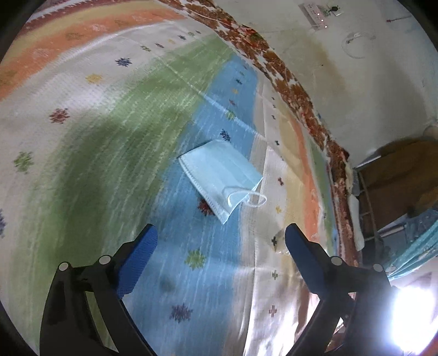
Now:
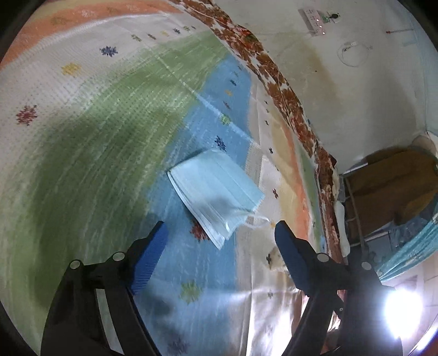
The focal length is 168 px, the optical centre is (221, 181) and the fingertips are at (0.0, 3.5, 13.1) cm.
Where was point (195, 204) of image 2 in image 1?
[202, 184]
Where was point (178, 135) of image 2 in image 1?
[187, 129]
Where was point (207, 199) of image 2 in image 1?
[212, 180]
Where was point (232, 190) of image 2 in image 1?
[233, 172]
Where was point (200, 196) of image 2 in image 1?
[206, 178]
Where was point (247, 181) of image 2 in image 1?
[247, 165]
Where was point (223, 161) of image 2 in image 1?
[225, 149]
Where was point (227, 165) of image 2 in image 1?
[228, 152]
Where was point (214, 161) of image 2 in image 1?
[217, 148]
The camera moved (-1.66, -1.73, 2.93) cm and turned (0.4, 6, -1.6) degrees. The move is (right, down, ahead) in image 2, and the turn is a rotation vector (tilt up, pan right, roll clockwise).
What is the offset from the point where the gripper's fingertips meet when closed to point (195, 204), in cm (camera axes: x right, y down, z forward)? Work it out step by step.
In image 1: (202, 184)
Lens distortion: small
Corrected for the turn = (202, 184) rotated by (-0.4, -6, 1.6) degrees = (184, 184)
Disparity in y = 184 − 204 = -20 px
Pixels from centre = 184 − 181 = 3 px
Depth = (focal length × move down − pixels from centre × move ahead) / disparity = (168 × (-1.73) − 3 × 2.93) / (-20) = (-290.64 − 8.79) / (-20) = -299.43 / (-20) = 15.0 cm
Right of the camera = (x − centre x) × depth / focal length = (195 − 221) × 15.0 / 168 = -2.3 cm
Down from the camera = (y − centre y) × depth / focal length = (204 − 181) × 15.0 / 168 = 2.1 cm
Offset = (right, down, depth) − fingertips = (-2.3, 2.1, 15.0) − (0.0, 3.5, 13.1) = (-2.3, -1.4, 1.9) cm
Between the fingers? no
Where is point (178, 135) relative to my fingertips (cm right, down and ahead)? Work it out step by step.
In image 1: (187, 129)
Lens distortion: small
Corrected for the turn = (187, 129) rotated by (-0.4, -6, 1.6) degrees = (170, 128)
Disparity in x = 170 − 178 = -8 px, too small to triangulate
Estimated depth ≈ 16.8 cm
Right of the camera ≈ -4.5 cm
Down from the camera ≈ -4.8 cm
Offset = (right, down, depth) − fingertips = (-4.5, -4.8, 16.8) − (0.0, 3.5, 13.1) = (-4.5, -8.3, 3.7) cm
Between the fingers? no
